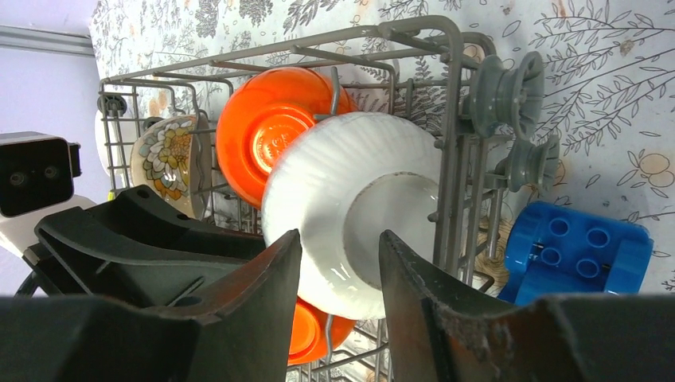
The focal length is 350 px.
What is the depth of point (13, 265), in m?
0.622
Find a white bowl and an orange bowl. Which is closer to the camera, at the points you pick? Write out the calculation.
White bowl: pixel (353, 187), depth ≈ 15.7 cm
Orange bowl: pixel (273, 107), depth ≈ 21.8 cm
Comparison: 15.7 < 21.8
Closer to the camera: white bowl
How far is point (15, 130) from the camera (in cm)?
64.8
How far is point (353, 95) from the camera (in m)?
0.269
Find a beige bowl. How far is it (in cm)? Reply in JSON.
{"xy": [169, 166], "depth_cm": 33.6}
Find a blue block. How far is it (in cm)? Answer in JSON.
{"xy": [575, 252], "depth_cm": 16.7}
